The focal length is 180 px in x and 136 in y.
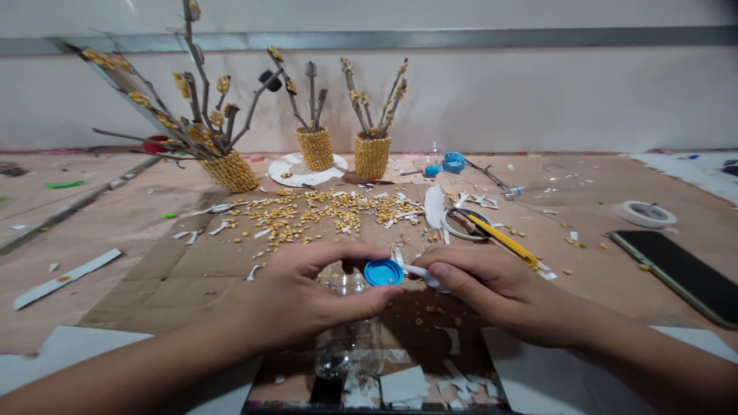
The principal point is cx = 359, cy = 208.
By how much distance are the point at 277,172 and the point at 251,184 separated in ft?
0.270

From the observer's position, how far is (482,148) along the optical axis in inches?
21.36

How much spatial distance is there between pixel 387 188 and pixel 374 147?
0.119m

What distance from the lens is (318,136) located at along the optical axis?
391mm

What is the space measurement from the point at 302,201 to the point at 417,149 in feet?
1.287

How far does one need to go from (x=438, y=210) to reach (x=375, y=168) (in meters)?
0.179

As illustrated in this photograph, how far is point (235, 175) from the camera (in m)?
0.370

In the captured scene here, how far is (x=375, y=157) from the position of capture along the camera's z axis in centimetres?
38.2

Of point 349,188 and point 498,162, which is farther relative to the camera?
point 498,162

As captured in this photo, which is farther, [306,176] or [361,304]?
[306,176]

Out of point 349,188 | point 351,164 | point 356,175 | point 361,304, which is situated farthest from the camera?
point 351,164

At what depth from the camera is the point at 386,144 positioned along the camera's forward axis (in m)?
0.360

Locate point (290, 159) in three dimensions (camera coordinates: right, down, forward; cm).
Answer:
(-19.5, -18.3, 51.6)

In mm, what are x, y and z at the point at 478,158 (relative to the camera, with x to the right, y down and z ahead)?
(347, -192, 529)

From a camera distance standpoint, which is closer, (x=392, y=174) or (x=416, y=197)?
(x=416, y=197)

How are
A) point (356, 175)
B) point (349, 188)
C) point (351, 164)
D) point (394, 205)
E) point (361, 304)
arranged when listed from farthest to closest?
point (351, 164) → point (356, 175) → point (349, 188) → point (394, 205) → point (361, 304)

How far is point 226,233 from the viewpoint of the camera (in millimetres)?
322

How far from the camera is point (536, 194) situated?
405 mm

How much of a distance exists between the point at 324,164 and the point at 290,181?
0.332 feet

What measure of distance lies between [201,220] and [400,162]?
1.598 ft

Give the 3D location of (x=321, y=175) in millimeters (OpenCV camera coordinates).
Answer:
(-94, -108, 454)

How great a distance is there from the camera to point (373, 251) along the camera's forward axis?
15.0cm

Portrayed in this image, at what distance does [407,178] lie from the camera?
450 millimetres
